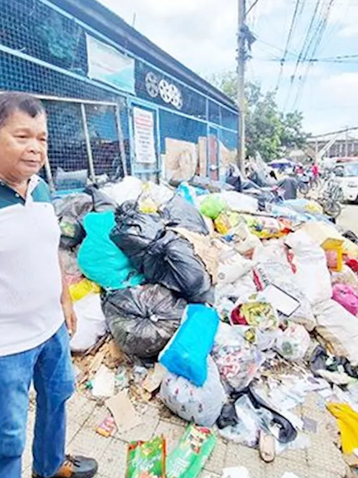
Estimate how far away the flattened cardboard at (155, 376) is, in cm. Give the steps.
Edge pixels: (162, 366), (146, 391)
True size ≈ 18.5 cm
Size in the image = √((162 − 146)² + (391 − 366)²) = 30 px
Focal length ≈ 340 px
Depth = focal length × true size ÷ size in the image = 340 × 18.5 ÷ 30 = 209.7 cm
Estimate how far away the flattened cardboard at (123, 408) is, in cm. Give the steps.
Edge pixels: (115, 394), (132, 428)
True size ≈ 21.8 cm
Size in the image = √((132 − 115)² + (428 − 394)²) = 38 px
Depth = focal length × true size ÷ size in the image = 340 × 21.8 ÷ 38 = 195.1 cm
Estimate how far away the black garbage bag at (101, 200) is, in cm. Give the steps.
Edge pixels: (87, 187), (114, 211)
True size ≈ 34.7 cm
Size in the image = √((114 − 87)² + (211 − 187)²) = 36 px
Depth = focal length × true size ÷ size in the image = 340 × 34.7 ÷ 36 = 327.7 cm
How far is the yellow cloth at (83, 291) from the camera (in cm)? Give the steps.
Edge pixels: (70, 297), (99, 286)
True size ≈ 23.6 cm
Size in the image = √((99 − 70)² + (297 − 286)²) = 31 px
Depth = focal length × true size ÷ size in the image = 340 × 23.6 ÷ 31 = 258.8 cm
